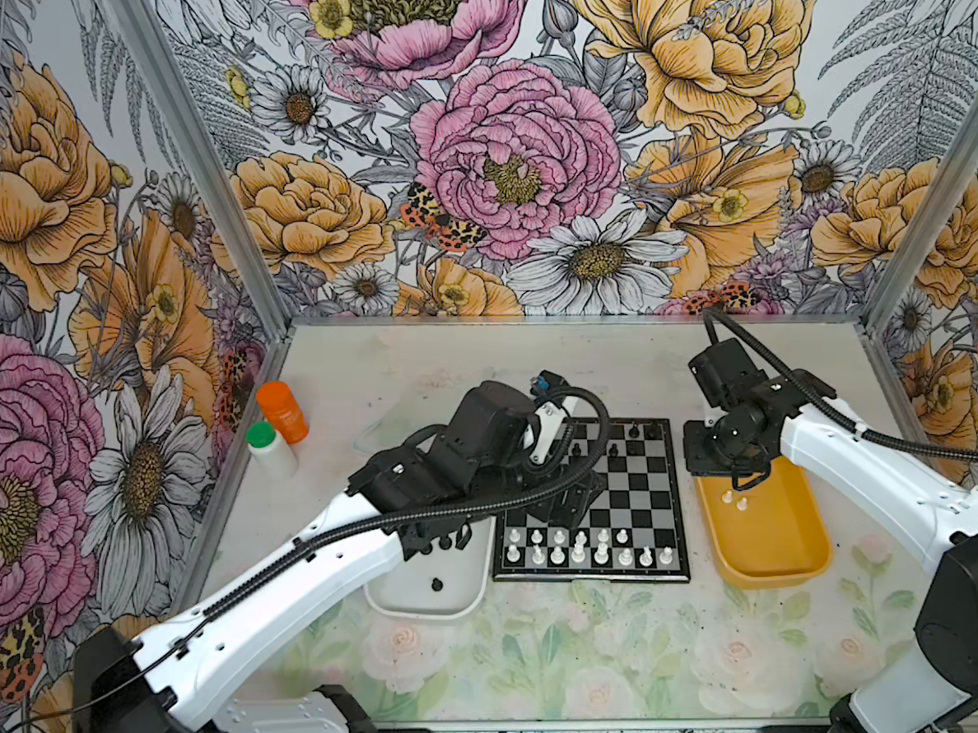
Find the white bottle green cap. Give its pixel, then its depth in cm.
(277, 459), 97.1 cm
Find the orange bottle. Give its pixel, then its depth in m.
(282, 408), 1.003 m
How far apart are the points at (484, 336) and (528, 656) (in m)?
0.618
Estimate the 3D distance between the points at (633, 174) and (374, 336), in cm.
58.2
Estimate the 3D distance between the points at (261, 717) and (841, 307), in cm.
121.1
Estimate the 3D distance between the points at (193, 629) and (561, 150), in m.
0.842
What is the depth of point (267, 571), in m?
0.455
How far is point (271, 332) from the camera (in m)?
1.268
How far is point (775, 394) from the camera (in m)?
0.616
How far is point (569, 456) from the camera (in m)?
1.023
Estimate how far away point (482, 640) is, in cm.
84.7
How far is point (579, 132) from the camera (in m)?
0.997
